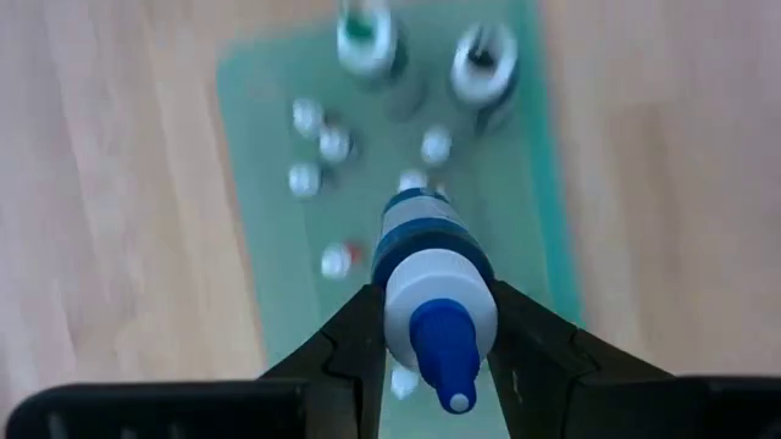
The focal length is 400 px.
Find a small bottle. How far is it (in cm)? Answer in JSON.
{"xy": [483, 72], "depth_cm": 27.8}
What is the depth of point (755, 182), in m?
0.253
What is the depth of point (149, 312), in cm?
34.9
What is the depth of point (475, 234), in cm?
28.9
